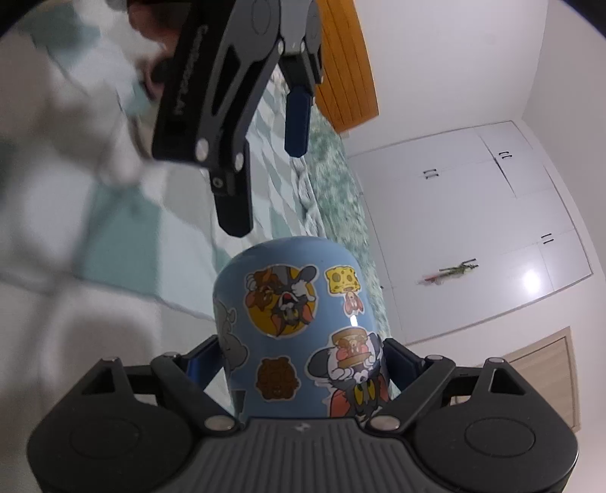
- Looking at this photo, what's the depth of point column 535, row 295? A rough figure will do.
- 162 cm.
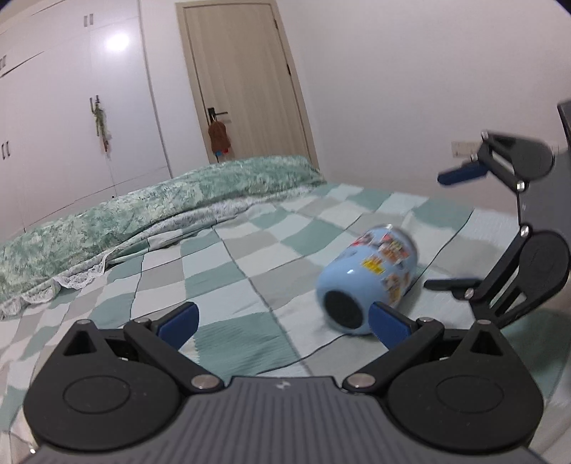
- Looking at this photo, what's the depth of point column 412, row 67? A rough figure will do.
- 117 cm.
